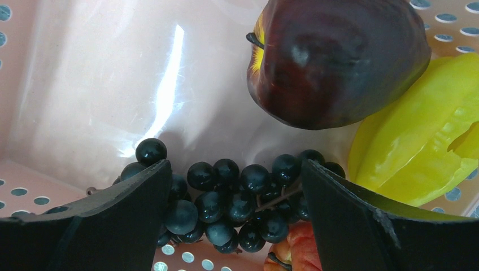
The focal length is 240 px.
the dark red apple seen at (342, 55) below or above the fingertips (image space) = above
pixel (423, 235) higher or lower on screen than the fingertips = lower
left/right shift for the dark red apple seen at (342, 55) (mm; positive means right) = 43
